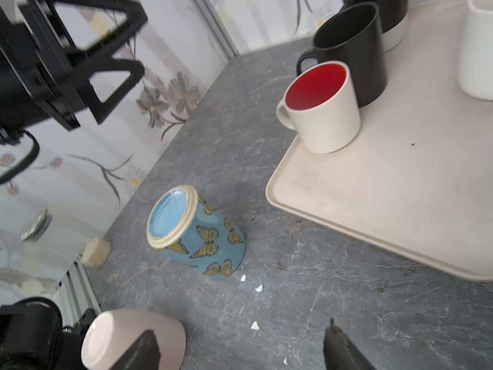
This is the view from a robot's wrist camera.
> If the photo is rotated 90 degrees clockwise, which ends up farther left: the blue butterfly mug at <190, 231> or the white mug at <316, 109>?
the blue butterfly mug
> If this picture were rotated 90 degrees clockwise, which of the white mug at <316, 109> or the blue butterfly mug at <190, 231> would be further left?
the blue butterfly mug
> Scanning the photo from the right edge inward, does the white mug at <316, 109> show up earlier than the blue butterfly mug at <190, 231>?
yes
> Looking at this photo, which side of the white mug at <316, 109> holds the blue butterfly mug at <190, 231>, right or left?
left
